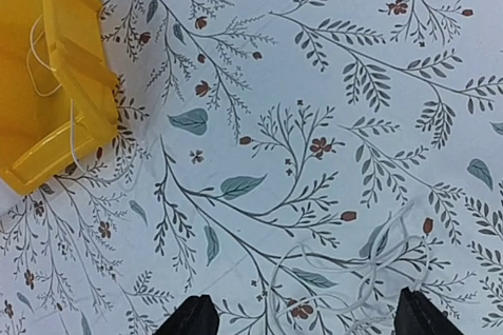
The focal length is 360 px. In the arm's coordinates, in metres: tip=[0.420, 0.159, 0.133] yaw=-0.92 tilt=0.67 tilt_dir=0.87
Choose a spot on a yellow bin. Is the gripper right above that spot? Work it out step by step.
Yellow bin: pixel (19, 127)
Where the gripper would land: (338, 252)
Error right in the picture ≈ -0.272 m
Error up in the picture ≈ 0.092 m
Picture right, in the arm's axes = (cos(yaw), sin(yaw)) = (cos(-0.92), sin(-0.92)) = (0.606, -0.796)
Picture up, in the arm's axes = (-sin(yaw), cos(yaw)) = (0.796, 0.606)
Move = error right × picture right + error up × picture up = -0.272 × (0.606, -0.796) + 0.092 × (0.796, 0.606) = (-0.092, 0.272) m
Goal = tip + move = (0.420, 0.159) + (-0.092, 0.272) = (0.328, 0.431) m
Length of the move = √((-0.092)² + 0.272²) = 0.287 m
Lined up (within 0.02 m)? 0.287 ≥ 0.02, so no
